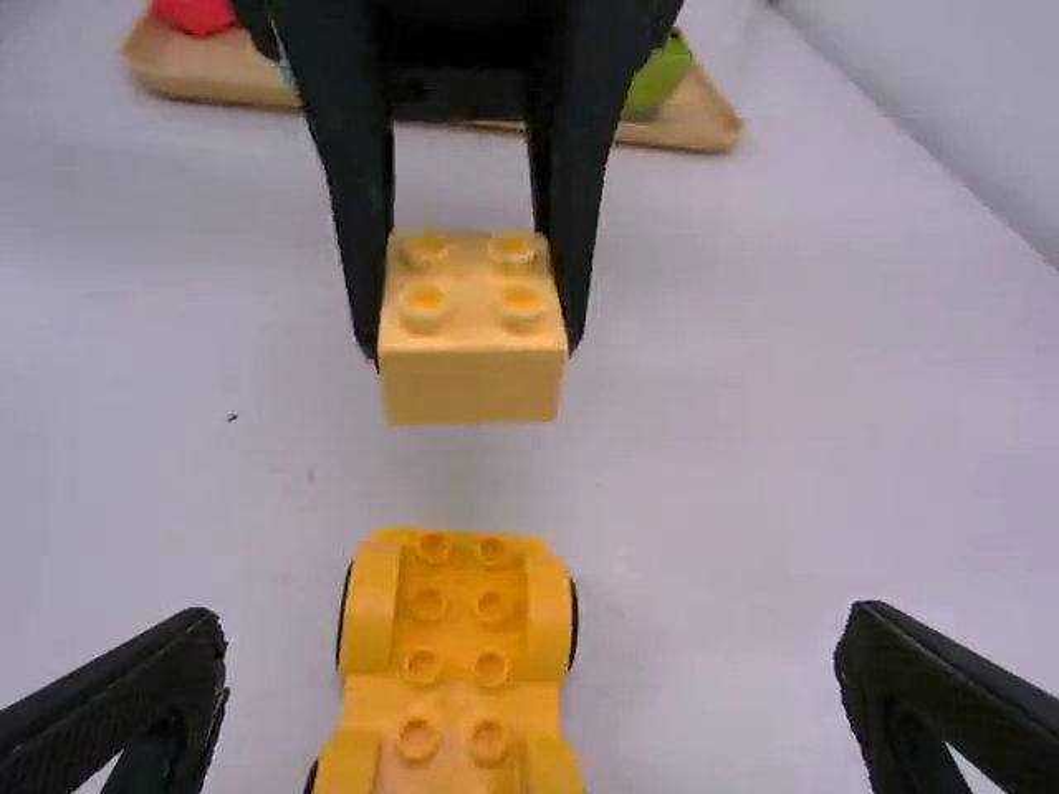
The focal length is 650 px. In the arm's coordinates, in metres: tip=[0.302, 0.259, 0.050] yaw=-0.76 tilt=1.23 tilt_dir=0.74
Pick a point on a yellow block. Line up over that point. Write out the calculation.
Yellow block: at (472, 331)
Where the gripper would land: (482, 767)
Gap right in the picture: about -0.014 m
Gap up in the picture: about 0.044 m
Picture right, in the arm's axes = (cos(yaw), sin(yaw)) = (cos(-0.76), sin(-0.76)) = (0.725, -0.689)
Picture up, in the arm's axes = (-sin(yaw), cos(yaw)) = (0.689, 0.725)
Move = gap right * picture right + gap up * picture up = -0.014 * (0.725, -0.689) + 0.044 * (0.689, 0.725) = (0.020, 0.042) m
New position = tip + move = (0.302, 0.259) + (0.020, 0.042) = (0.322, 0.301) m
Length of the move = sqrt(0.020^2 + 0.042^2) = 0.047 m
Already lined up (within 0.02 m)? 0.047 >= 0.02, so no
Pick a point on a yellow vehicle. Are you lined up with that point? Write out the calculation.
Yellow vehicle: at (457, 624)
Where the gripper would land: (482, 767)
Gap right in the picture: about -0.008 m
Gap up in the picture: about 0.033 m
Picture right, in the arm's axes = (cos(yaw), sin(yaw)) = (cos(-0.76), sin(-0.76)) = (0.725, -0.689)
Picture up, in the arm's axes = (-sin(yaw), cos(yaw)) = (0.689, 0.725)
Move = gap right * picture right + gap up * picture up = -0.008 * (0.725, -0.689) + 0.033 * (0.689, 0.725) = (0.017, 0.029) m
New position = tip + move = (0.302, 0.259) + (0.017, 0.029) = (0.319, 0.288) m
Length of the move = sqrt(0.017^2 + 0.029^2) = 0.034 m
Lined up (within 0.02 m)? 0.034 >= 0.02, so no
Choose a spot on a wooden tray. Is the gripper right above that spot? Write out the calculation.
Wooden tray: at (219, 70)
Where the gripper would land: (482, 767)
Gap right in the picture: about -0.175 m
Gap up in the picture: about 0.364 m
Picture right, in the arm's axes = (cos(yaw), sin(yaw)) = (cos(-0.76), sin(-0.76)) = (0.725, -0.689)
Picture up, in the arm's axes = (-sin(yaw), cos(yaw)) = (0.689, 0.725)
Move = gap right * picture right + gap up * picture up = -0.175 * (0.725, -0.689) + 0.364 * (0.689, 0.725) = (0.124, 0.384) m
New position = tip + move = (0.302, 0.259) + (0.124, 0.384) = (0.426, 0.643) m
Length of the move = sqrt(0.124^2 + 0.384^2) = 0.404 m
Lined up (within 0.02 m)? 0.404 >= 0.02, so no
